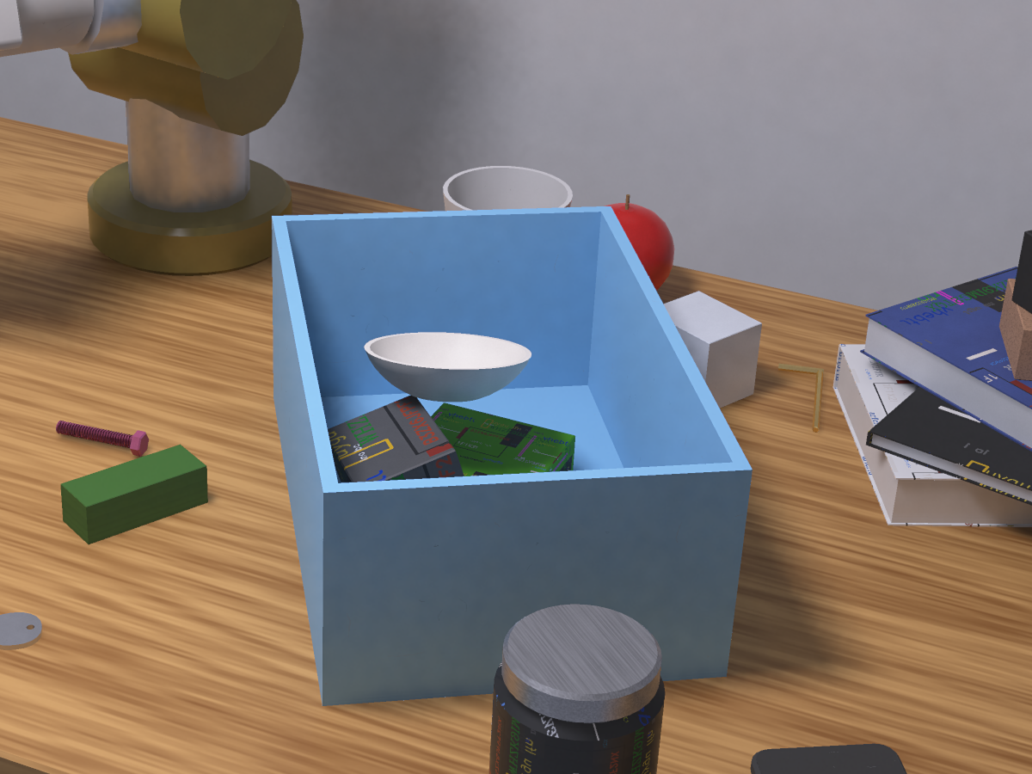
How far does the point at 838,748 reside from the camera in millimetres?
944

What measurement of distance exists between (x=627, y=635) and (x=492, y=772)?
0.084 meters

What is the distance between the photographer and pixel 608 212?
119.1 cm

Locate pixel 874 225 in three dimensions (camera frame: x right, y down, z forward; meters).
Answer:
(0.286, -0.129, 1.617)

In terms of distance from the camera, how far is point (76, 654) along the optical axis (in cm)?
99.1

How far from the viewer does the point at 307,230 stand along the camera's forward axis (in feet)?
3.819

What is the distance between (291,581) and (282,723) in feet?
0.383

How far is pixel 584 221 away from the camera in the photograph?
119.3 centimetres

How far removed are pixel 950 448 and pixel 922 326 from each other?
0.334ft

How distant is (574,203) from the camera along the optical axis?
1714mm

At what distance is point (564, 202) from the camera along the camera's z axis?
4.190 ft

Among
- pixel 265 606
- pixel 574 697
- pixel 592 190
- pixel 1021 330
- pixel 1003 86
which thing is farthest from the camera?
pixel 592 190

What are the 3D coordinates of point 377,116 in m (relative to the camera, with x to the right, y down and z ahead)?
(-0.120, -0.234, 1.752)

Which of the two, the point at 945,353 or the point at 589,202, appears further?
the point at 589,202

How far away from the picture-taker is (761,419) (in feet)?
4.032

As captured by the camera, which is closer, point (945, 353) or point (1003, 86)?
point (945, 353)

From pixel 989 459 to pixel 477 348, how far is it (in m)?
0.290
